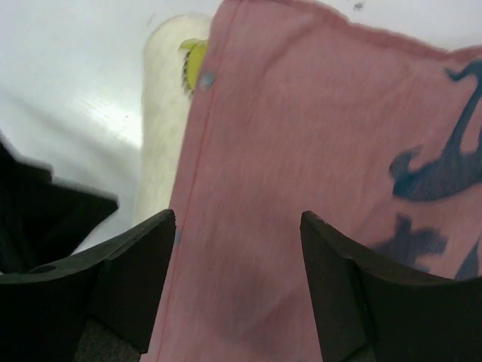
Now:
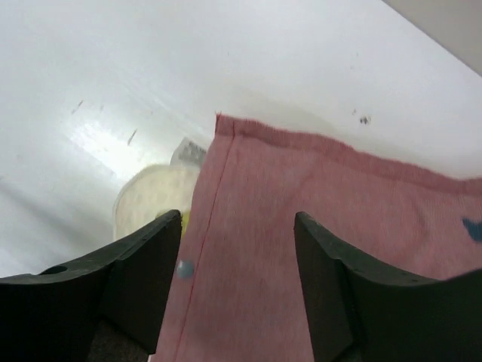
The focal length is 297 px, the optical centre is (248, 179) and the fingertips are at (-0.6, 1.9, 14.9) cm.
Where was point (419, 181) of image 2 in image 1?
[408, 49]
